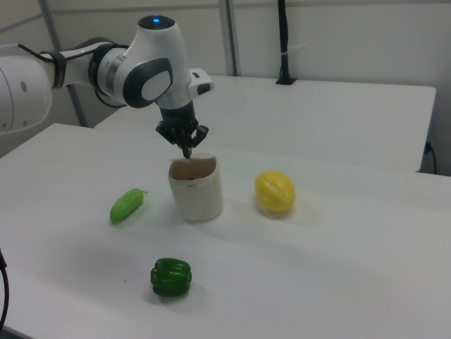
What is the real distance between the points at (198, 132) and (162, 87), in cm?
20.0
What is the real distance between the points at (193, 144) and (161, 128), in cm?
8.4
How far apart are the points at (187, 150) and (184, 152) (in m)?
0.01
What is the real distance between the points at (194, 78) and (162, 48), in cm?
13.1
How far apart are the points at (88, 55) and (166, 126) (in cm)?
25.2
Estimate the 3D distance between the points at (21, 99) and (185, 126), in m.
0.42
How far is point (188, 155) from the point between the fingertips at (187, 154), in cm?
1.5
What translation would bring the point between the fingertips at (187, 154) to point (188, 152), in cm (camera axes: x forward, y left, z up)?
-1.8, -0.3, 0.5
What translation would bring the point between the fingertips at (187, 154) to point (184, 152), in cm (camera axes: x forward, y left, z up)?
-2.0, 0.7, 0.4
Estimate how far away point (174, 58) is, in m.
0.82
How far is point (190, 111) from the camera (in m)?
0.94
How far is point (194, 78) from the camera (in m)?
0.90
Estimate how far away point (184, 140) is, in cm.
100.3
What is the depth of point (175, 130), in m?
0.98
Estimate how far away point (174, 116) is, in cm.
92.3
